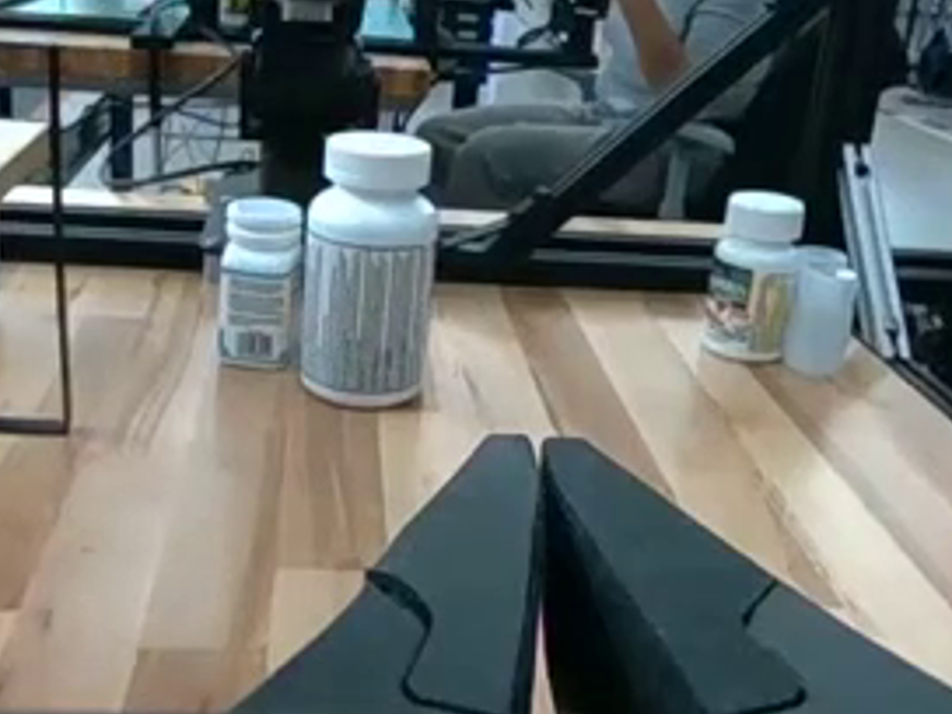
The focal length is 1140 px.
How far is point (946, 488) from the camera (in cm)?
55.5
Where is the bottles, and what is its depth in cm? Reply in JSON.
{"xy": [369, 271], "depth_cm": 56.8}
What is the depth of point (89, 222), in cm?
78.2
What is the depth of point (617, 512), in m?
0.086
